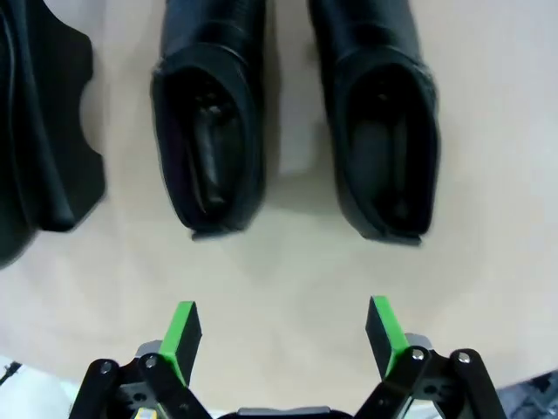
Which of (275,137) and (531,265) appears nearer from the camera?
(275,137)

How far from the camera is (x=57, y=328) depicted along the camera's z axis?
37.5 cm

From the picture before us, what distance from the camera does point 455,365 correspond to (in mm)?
84

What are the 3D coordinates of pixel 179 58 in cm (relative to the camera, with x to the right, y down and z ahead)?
(-5.8, -9.0, 16.1)

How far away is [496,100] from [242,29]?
9.33 inches

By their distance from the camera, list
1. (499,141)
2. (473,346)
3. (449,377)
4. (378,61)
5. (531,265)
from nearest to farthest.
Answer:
(449,377), (378,61), (499,141), (531,265), (473,346)

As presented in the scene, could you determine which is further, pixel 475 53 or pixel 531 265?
pixel 531 265

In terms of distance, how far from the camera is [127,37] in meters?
0.243

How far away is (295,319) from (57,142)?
288 millimetres

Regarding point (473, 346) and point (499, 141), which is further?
point (473, 346)

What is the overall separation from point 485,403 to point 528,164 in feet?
0.960

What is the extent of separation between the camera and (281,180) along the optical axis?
10.99 inches

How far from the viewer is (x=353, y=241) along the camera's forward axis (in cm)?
29.3

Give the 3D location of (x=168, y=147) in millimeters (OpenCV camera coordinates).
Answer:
(-70, -43, 188)

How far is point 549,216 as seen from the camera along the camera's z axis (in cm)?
26.6

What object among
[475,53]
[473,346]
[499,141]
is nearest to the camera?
[475,53]

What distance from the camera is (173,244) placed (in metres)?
0.309

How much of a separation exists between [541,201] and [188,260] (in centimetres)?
38.9

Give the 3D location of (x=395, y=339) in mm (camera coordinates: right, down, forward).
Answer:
(42, 44, 103)

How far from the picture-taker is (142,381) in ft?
0.277

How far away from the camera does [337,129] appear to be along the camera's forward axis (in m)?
0.180

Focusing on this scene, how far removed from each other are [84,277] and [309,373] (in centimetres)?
30.1

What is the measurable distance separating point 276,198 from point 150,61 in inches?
6.86
